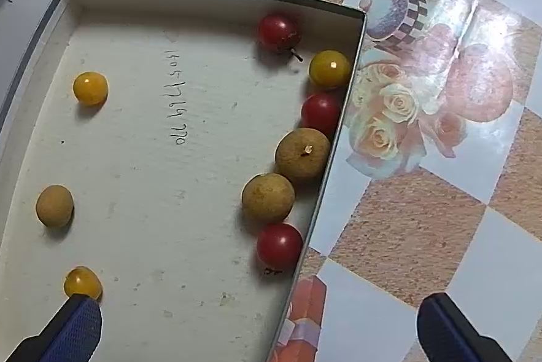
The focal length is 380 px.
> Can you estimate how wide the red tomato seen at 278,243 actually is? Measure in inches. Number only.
0.8
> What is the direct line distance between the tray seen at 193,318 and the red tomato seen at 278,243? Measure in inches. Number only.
2.6
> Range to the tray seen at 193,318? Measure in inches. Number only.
7.6
